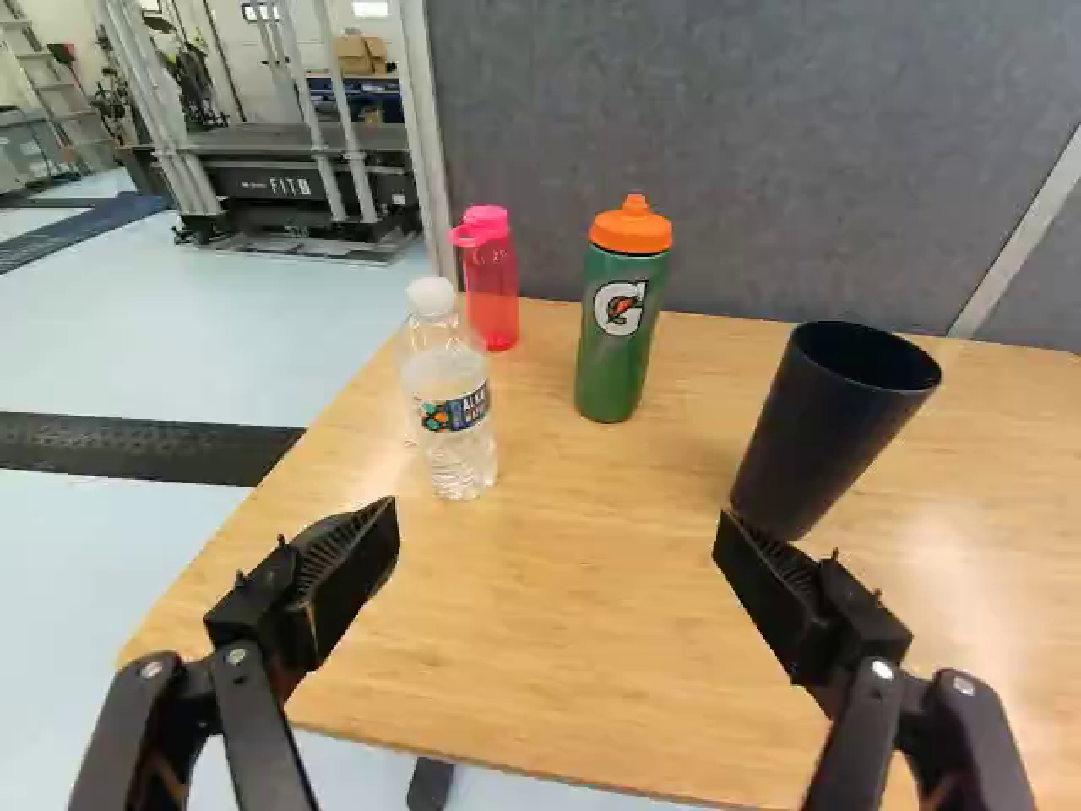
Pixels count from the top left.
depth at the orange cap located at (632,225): 32 centimetres
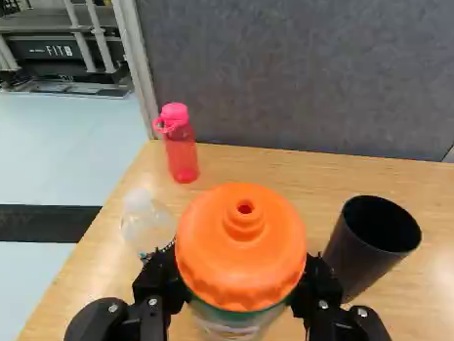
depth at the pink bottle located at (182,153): 50 centimetres
